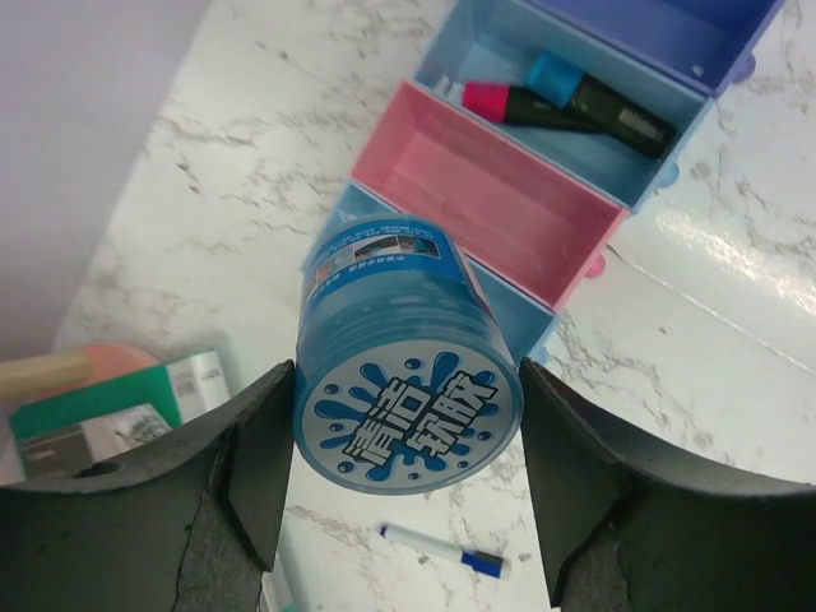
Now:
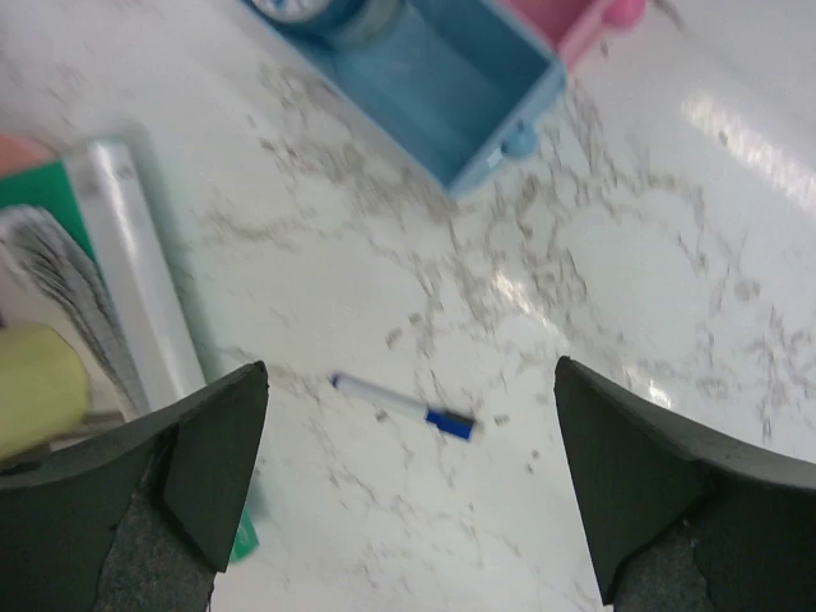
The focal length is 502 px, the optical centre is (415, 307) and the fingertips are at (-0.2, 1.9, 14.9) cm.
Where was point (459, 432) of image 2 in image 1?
[491, 572]
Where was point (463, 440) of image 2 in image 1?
[494, 577]
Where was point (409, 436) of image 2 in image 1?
[449, 577]
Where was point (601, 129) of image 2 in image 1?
[574, 329]
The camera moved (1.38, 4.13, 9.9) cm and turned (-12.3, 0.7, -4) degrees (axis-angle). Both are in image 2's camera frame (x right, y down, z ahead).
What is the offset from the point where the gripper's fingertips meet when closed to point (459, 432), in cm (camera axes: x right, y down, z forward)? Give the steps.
Same point in image 1: (491, 572)
Lens distortion: small, but there's too little parallax to triangulate reliably
Depth ≈ 33.5 cm
Right of the camera = (x − centre x) × depth / focal length = (459 − 415) × 33.5 / 502 = 2.9 cm
Down from the camera = (y − centre y) × depth / focal length = (432 − 307) × 33.5 / 502 = 8.3 cm
From the fingertips = (right, down, depth) − fingertips = (2.9, 8.3, 33.5) − (-0.2, 1.9, 14.9) = (3.1, 6.4, 18.6) cm
Between the fingers? no
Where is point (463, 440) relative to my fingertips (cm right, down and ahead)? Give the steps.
Same point in image 1: (494, 577)
Lens distortion: small, but there's too little parallax to triangulate reliably
Depth ≈ 35.0 cm
Right of the camera = (x − centre x) × depth / focal length = (463 − 415) × 35.0 / 502 = 3.3 cm
Down from the camera = (y − centre y) × depth / focal length = (440 − 307) × 35.0 / 502 = 9.3 cm
From the fingertips = (right, down, depth) − fingertips = (3.3, 9.3, 35.0) − (-0.2, 1.9, 14.9) = (3.5, 7.4, 20.1) cm
Between the fingers? no
